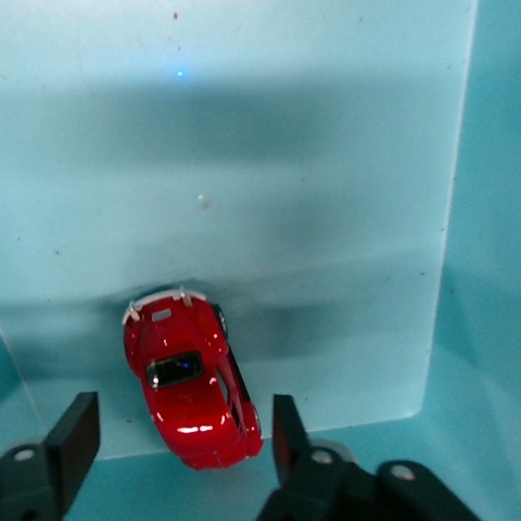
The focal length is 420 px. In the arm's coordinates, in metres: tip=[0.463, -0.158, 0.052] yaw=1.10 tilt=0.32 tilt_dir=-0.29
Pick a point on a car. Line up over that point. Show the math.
Car: pixel (178, 353)
Going straight down, the gripper lands at: (188, 383)
Gap right in the image ≈ -0.004 m
Gap up in the image ≈ 0.012 m
Image right, in the arm's axes = (cos(yaw), sin(yaw)) = (cos(1.10), sin(1.10)) = (0.454, 0.891)
Image up, in the arm's axes = (-sin(yaw), cos(yaw)) = (-0.891, 0.454)
Move = gap right · image right + gap up · image up = -0.004 · (0.454, 0.891) + 0.012 · (-0.891, 0.454) = (-0.013, 0.002) m
Goal = tip + move = (0.463, -0.158) + (-0.013, 0.002) = (0.450, -0.156) m
Length of the move = √((-0.013)² + 0.002²) = 0.013 m
Lined up before the move (within 0.02 m)? 0.013 < 0.02, so yes
